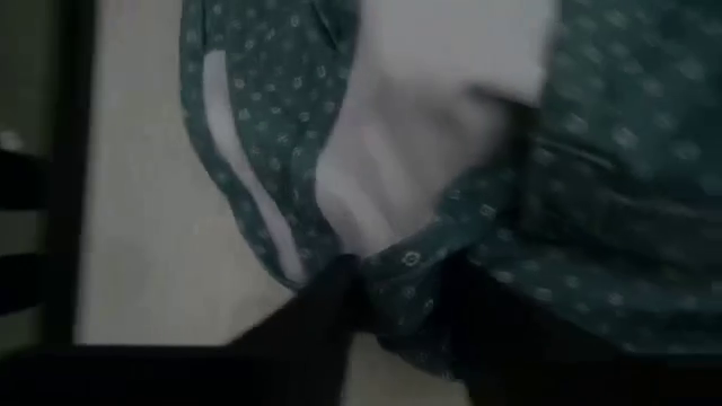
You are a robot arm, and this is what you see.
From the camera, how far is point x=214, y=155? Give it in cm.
Approximately 11.9 centimetres
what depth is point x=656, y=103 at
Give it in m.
Approximately 0.102 metres
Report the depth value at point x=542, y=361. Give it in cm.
Approximately 6.1 centimetres
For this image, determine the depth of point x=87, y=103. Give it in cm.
Approximately 12.5 centimetres
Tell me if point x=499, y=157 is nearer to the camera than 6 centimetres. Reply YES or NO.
NO
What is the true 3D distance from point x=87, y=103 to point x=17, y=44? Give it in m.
Approximately 0.039 metres
